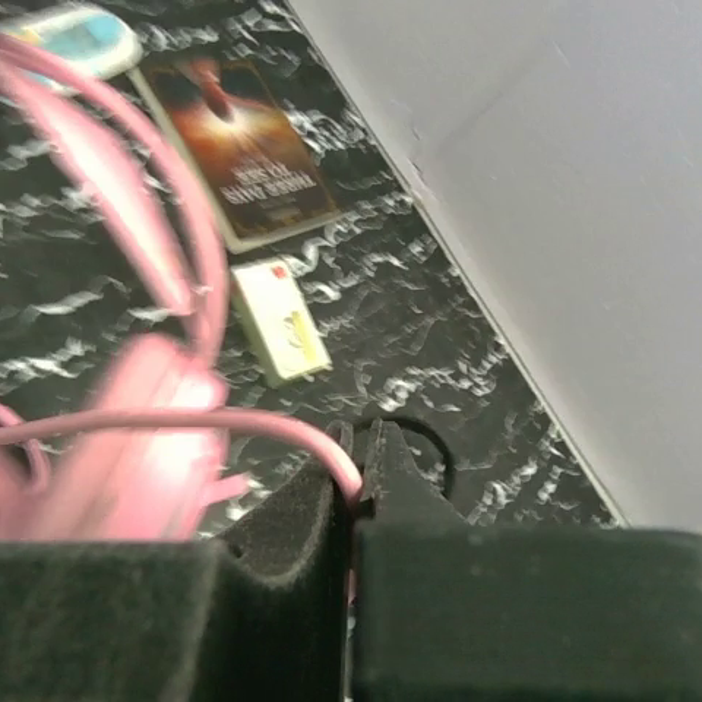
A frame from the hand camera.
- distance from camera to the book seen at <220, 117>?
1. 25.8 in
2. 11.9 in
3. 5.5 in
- 1
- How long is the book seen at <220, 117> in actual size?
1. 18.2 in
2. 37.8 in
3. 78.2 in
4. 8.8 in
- 4
